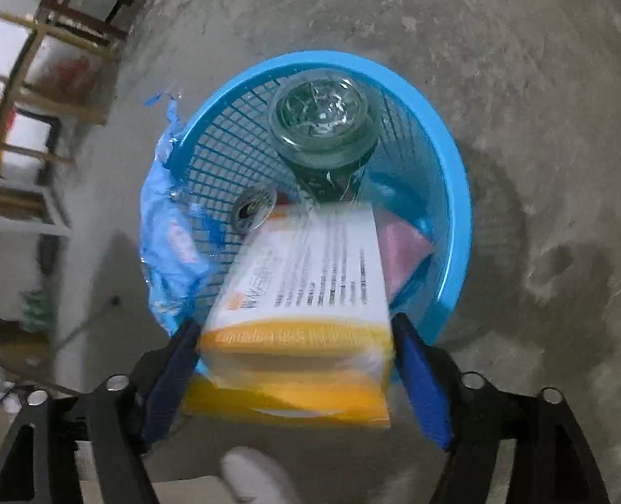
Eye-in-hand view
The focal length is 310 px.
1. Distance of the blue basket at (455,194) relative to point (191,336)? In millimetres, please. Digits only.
130
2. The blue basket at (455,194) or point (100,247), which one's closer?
blue basket at (455,194)
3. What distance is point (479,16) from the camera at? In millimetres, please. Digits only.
295
